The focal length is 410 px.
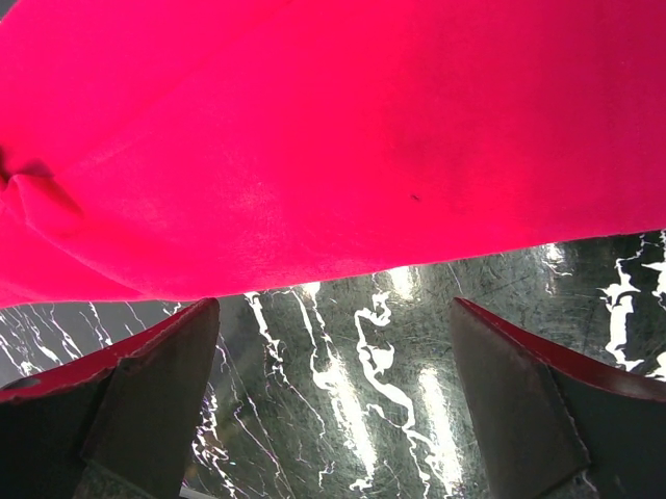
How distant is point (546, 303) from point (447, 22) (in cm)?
12.0

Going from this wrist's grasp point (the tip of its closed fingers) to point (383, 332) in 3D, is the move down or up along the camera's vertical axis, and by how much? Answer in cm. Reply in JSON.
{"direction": "down", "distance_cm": 2.3}

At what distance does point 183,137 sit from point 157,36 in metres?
0.05

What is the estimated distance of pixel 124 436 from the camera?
0.08m

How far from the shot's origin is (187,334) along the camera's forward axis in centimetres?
11.8

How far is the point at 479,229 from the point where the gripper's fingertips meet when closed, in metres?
0.07

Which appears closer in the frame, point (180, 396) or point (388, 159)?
point (180, 396)

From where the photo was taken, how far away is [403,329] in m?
0.22

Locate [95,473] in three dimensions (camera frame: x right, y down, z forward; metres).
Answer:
(-0.044, 0.040, 0.074)

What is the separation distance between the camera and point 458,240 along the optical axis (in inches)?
6.85

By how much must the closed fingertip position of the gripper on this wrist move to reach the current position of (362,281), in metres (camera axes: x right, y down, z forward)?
(0.015, -0.005, 0.064)

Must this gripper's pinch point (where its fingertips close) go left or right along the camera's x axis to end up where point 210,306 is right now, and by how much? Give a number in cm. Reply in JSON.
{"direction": "left", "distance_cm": 4.2}

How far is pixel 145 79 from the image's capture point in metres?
0.20

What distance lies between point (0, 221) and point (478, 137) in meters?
0.34

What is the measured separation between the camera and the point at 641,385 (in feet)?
0.23

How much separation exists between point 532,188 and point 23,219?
327 millimetres

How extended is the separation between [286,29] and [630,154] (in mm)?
134

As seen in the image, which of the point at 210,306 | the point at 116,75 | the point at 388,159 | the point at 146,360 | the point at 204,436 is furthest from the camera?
the point at 204,436

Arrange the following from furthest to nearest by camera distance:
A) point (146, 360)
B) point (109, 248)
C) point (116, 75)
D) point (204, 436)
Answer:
point (204, 436)
point (109, 248)
point (116, 75)
point (146, 360)

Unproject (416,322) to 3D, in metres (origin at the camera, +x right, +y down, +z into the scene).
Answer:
(0.041, 0.036, 0.211)

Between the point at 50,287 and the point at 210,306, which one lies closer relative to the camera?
the point at 210,306

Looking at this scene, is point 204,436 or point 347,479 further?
point 204,436

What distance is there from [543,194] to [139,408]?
147mm

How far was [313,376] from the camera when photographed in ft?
0.87

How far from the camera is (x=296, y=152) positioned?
0.615 ft

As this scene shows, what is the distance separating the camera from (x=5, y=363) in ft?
1.65

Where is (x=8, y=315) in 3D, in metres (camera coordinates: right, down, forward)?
(-0.350, 0.066, 0.430)
